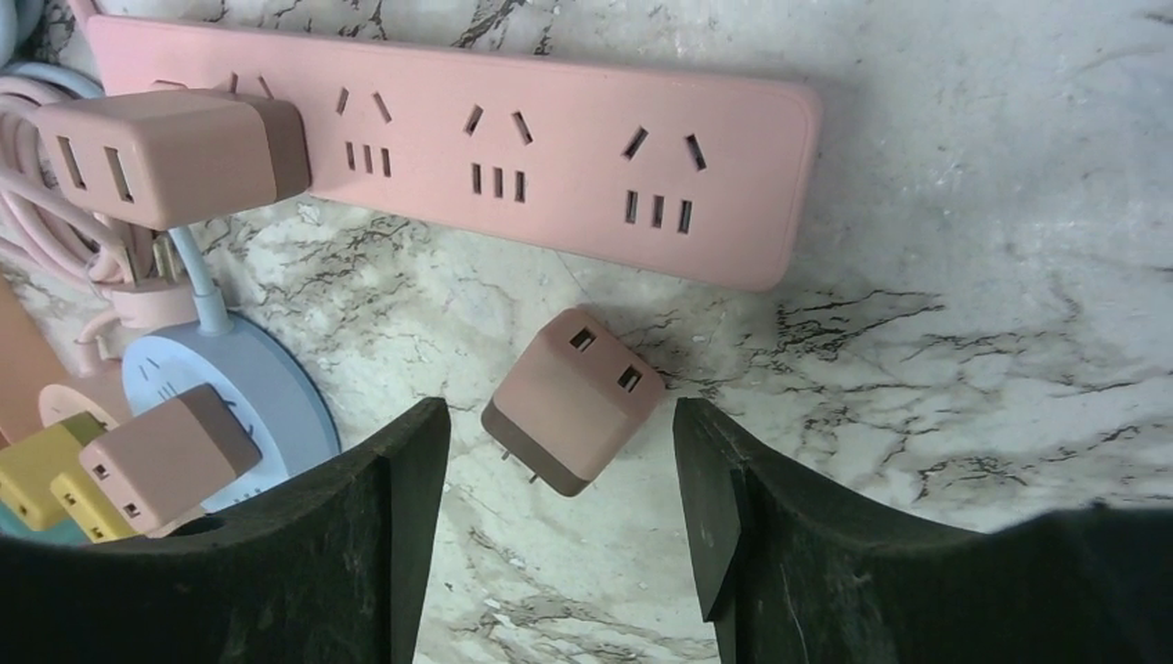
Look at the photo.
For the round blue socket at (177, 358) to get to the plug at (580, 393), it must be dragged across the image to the right.
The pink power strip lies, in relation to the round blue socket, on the right side of it in the image.
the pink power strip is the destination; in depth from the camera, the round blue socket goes closer
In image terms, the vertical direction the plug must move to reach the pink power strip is up.
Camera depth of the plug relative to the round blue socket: closer.
